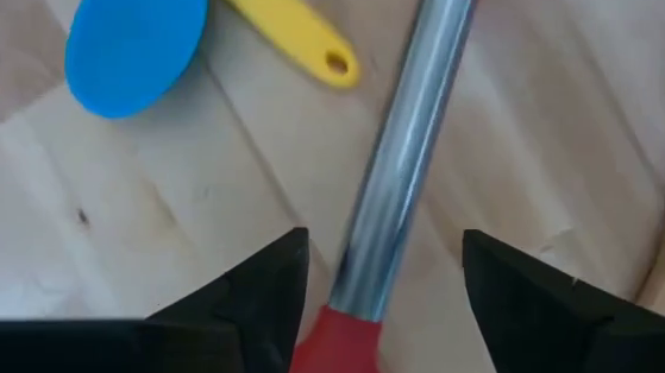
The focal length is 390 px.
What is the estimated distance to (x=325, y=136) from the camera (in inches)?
5.70

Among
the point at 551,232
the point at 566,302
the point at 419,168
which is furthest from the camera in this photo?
the point at 551,232

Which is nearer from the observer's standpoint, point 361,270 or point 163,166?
point 361,270

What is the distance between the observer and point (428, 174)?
0.464ft

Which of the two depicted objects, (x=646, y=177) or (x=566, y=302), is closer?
(x=566, y=302)

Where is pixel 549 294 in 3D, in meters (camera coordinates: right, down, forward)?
(0.037, 0.018, 0.065)

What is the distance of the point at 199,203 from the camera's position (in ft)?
0.504

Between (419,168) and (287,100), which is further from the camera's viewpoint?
(287,100)

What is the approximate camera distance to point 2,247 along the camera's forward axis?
0.545ft

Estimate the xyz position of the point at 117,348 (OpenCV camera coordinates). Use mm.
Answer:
(-19, 15, 36)

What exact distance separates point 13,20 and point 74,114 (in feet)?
0.140

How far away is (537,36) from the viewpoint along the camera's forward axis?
0.432ft

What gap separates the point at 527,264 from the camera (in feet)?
0.256

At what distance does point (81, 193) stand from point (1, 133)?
0.040 metres

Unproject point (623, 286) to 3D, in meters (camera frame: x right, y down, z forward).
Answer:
(0.107, 0.037, 0.137)

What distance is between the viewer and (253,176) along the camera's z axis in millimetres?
150

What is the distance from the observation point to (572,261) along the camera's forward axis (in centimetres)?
13.8

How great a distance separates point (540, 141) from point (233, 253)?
0.402 ft

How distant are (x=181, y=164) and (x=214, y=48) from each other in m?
0.046

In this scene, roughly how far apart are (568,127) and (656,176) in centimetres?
3.6

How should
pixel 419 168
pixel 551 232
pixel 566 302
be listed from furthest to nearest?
pixel 551 232 > pixel 419 168 > pixel 566 302

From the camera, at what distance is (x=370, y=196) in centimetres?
11.9

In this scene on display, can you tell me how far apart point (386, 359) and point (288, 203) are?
2.81 inches
